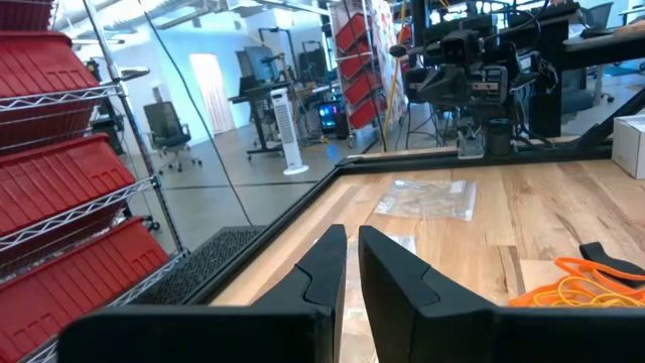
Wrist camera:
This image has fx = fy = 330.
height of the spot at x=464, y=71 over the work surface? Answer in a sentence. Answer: It's 8.0 in up.
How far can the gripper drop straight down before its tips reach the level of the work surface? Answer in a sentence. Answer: I'd estimate 7.9 in.
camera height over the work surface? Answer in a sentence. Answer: It's 10.1 in up.
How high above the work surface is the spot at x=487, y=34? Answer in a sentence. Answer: Its height is 10.0 in.
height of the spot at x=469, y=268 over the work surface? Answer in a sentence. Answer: Its height is 0.0 in.
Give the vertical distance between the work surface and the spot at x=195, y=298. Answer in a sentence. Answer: It's 0.8 in up.
